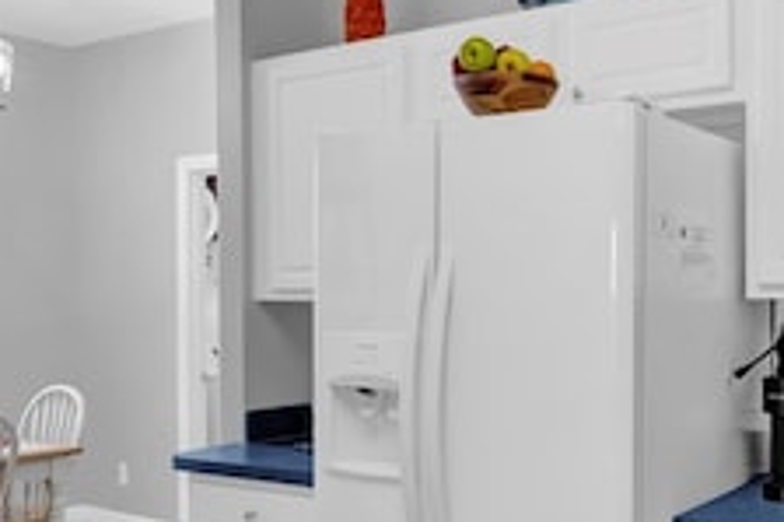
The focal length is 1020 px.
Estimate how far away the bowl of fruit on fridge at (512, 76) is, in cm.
232.4
